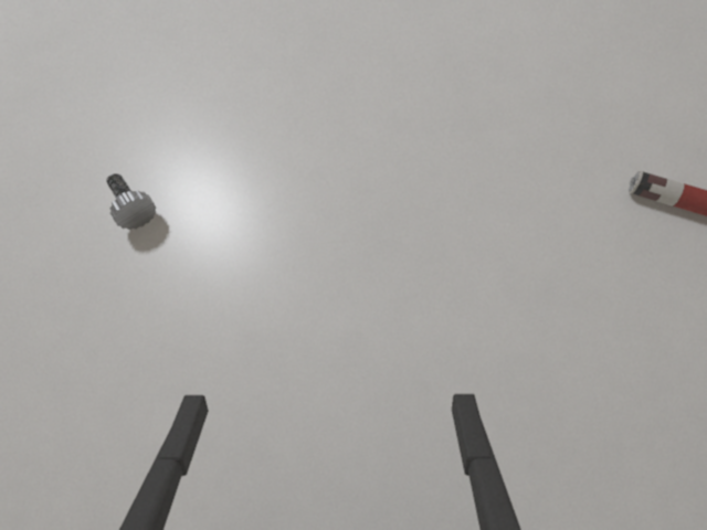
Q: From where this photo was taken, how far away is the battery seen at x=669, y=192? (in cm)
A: 20.9 cm.
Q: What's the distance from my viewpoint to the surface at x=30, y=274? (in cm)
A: 22.5 cm.
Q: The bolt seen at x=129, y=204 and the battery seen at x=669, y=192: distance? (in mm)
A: 236 mm.
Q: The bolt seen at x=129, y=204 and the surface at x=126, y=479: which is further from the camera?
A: The bolt seen at x=129, y=204.
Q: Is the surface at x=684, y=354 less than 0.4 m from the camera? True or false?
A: True.
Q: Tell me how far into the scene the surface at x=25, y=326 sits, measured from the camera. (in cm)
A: 21.3 cm.
